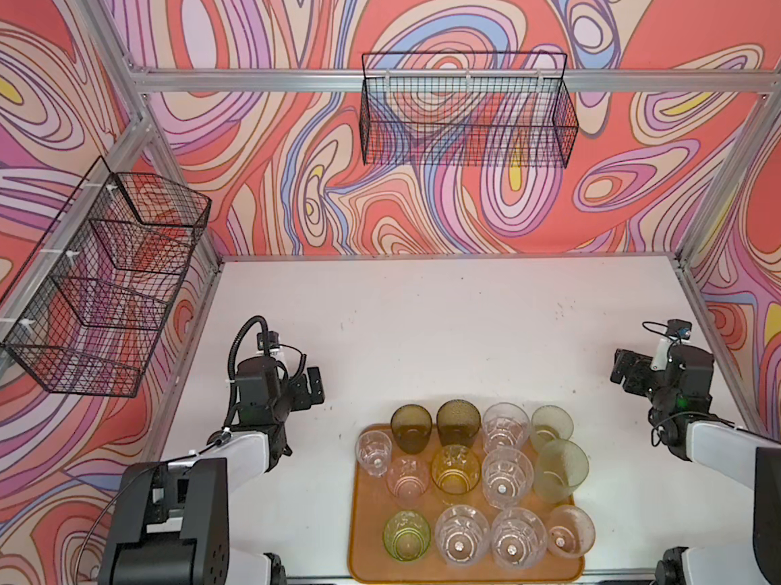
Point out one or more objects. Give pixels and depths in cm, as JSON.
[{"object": "yellow glass", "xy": [456, 470], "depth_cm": 87.9}, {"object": "tall pale green glass", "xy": [560, 467], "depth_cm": 87.6}]
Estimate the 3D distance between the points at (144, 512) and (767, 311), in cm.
108.2
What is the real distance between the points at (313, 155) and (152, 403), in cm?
61.3
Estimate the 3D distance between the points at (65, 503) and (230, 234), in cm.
66.6
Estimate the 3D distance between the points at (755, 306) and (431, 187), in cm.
72.3
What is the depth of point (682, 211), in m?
1.179
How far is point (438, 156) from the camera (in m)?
1.071
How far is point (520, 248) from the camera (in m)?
1.263
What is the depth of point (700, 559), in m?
0.628
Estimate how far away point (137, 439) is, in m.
0.959
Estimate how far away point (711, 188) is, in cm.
112.0
